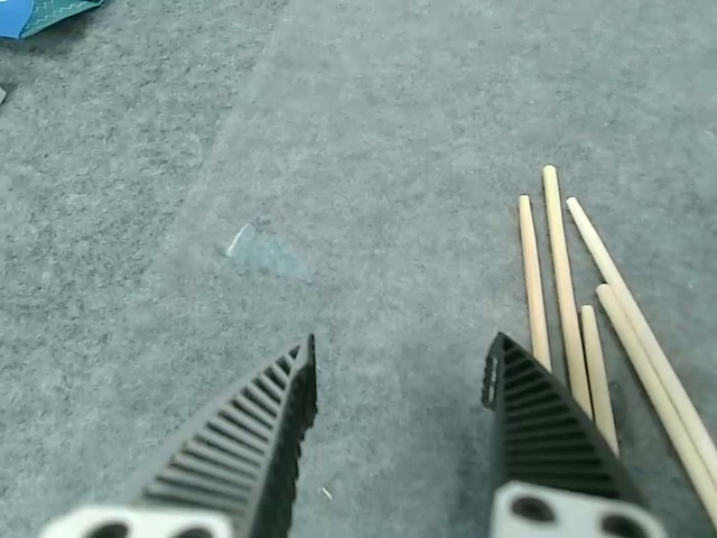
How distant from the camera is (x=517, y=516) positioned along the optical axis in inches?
2.75

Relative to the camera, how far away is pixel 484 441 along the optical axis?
0.181 m

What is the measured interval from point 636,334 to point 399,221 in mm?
105

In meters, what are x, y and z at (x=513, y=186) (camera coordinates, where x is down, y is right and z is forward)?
(-0.038, 0.072, 0.232)

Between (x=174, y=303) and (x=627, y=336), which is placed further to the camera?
(x=174, y=303)

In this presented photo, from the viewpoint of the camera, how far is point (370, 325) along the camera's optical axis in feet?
0.685

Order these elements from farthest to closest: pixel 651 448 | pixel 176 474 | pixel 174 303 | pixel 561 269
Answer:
1. pixel 174 303
2. pixel 561 269
3. pixel 651 448
4. pixel 176 474

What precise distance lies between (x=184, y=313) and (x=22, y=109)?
0.644 feet

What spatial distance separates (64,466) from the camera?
0.199 metres

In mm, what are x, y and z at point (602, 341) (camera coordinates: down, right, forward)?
(27, 93, 193)

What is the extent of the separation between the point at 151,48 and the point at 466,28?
0.643 ft

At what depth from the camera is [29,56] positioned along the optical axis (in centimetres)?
34.0

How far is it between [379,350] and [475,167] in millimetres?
101

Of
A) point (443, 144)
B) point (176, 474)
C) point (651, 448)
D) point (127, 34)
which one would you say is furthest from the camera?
point (127, 34)

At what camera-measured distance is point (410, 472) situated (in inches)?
7.08

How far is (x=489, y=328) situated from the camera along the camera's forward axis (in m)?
0.201

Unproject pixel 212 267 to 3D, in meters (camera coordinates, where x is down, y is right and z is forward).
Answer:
(-0.001, -0.067, 0.234)

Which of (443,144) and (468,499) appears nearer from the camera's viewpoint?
(468,499)

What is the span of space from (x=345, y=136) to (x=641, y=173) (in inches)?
5.49

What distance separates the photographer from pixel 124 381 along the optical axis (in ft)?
0.698

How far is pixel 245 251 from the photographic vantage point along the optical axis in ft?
0.773

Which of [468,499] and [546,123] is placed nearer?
[468,499]
